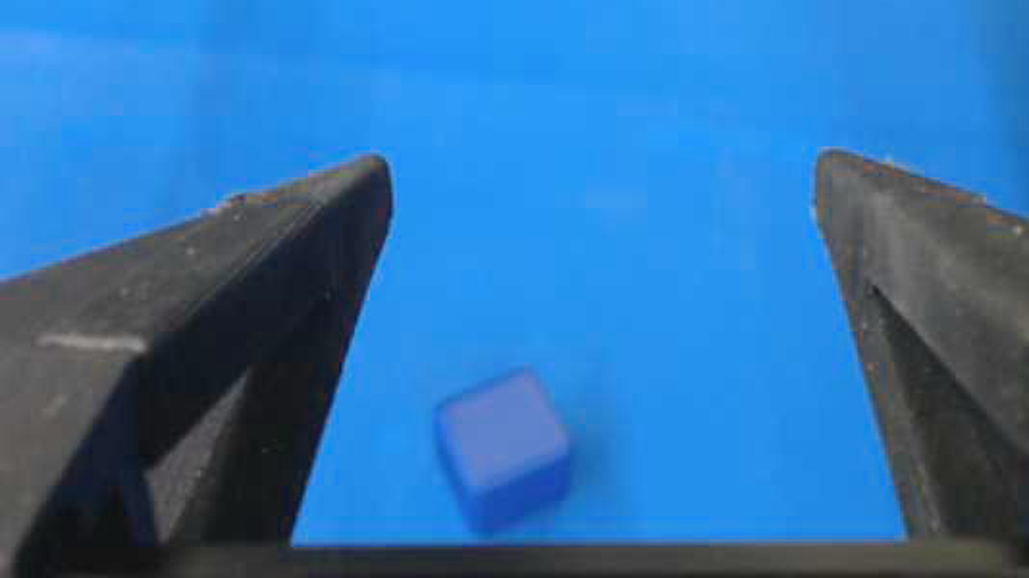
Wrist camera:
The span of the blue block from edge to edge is 43mm.
